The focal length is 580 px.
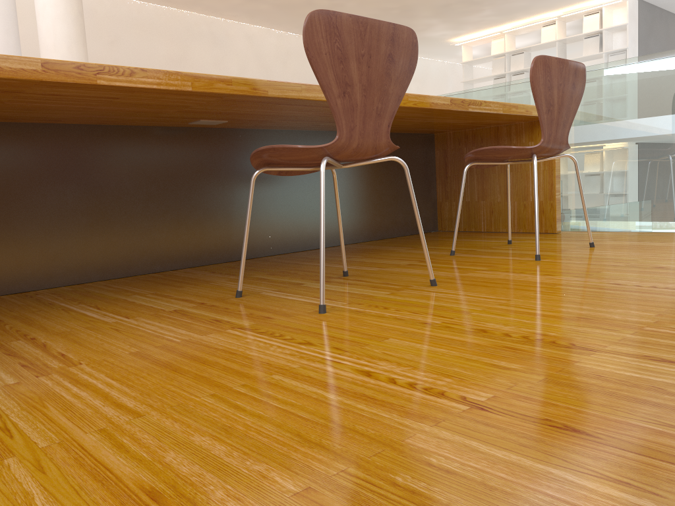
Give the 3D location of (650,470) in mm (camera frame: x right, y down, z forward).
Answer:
(301, 209, 562)

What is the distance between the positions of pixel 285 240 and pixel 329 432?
78.6 inches

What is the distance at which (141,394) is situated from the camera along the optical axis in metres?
0.87

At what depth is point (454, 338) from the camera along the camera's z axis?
3.52 feet

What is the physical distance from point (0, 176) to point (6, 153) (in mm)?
77

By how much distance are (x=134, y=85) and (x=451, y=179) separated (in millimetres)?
2174

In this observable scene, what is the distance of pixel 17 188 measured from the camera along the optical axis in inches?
75.5

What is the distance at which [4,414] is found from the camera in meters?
0.81

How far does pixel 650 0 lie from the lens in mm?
8634

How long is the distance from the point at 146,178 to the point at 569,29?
32.2 feet

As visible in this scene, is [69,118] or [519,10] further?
[519,10]

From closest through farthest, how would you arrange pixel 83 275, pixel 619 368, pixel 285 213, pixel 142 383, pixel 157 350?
pixel 619 368
pixel 142 383
pixel 157 350
pixel 83 275
pixel 285 213

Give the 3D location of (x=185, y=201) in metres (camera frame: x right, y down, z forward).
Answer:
(-0.60, -0.20, 2.32)

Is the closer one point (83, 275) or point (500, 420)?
point (500, 420)

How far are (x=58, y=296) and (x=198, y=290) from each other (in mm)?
447

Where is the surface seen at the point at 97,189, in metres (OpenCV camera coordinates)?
(-0.86, -0.23, 2.09)

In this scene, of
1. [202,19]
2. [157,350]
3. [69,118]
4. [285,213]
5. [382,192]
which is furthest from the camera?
[202,19]

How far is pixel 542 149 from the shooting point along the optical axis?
208 centimetres

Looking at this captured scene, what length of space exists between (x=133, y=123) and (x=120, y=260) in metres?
0.50

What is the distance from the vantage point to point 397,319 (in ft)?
4.09

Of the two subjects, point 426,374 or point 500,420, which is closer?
point 500,420

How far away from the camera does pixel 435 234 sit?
3.18 metres

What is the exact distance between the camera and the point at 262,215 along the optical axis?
2568mm
